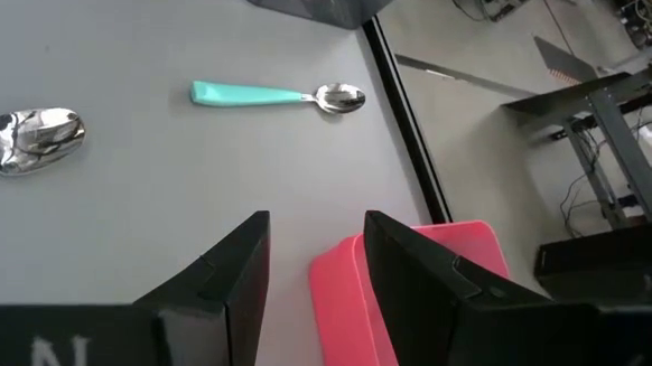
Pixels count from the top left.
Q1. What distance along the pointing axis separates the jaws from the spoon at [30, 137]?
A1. 11.1 cm

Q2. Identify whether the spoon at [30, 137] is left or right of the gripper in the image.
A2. Left

